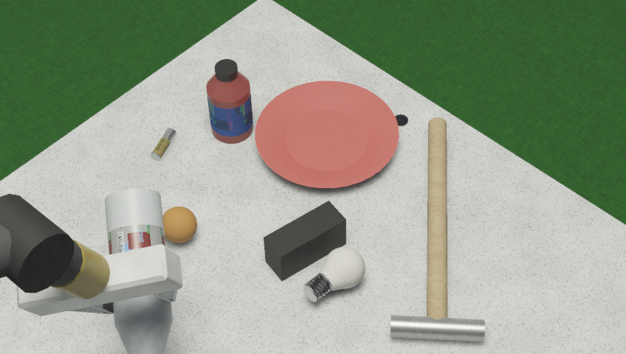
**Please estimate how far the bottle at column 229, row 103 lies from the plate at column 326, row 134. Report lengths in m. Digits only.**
0.15

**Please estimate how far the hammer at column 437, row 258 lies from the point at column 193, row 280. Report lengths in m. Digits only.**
0.30

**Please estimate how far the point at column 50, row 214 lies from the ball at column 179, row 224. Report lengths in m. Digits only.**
0.19

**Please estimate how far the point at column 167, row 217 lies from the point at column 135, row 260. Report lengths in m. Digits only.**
0.36

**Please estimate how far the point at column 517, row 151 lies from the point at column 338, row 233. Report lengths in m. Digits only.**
1.06

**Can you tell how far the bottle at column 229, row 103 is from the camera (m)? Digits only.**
1.51

